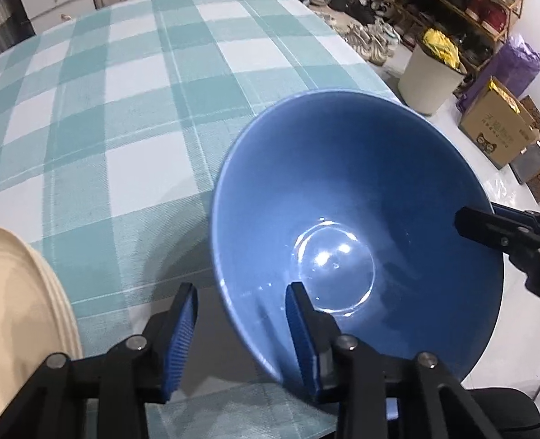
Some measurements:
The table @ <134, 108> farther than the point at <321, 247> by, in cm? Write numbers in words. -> six centimetres
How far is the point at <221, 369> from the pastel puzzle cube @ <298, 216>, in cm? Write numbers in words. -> pastel puzzle cube not visible
